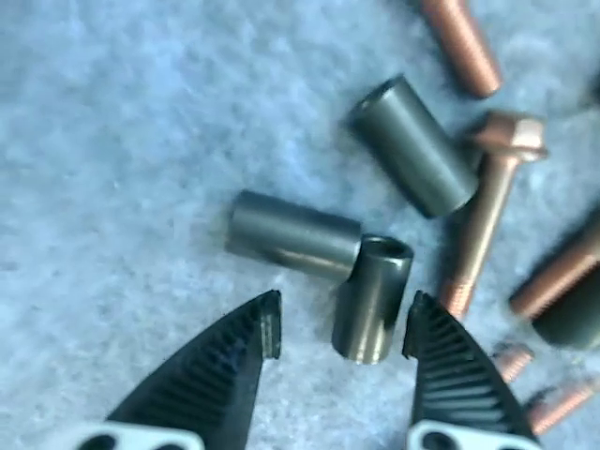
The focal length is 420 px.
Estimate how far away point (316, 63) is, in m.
0.11
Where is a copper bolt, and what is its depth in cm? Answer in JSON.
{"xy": [448, 16], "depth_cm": 9.8}
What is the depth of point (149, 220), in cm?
12.2
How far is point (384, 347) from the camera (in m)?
0.12
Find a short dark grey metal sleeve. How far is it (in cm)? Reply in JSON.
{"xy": [390, 119], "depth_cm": 9.9}
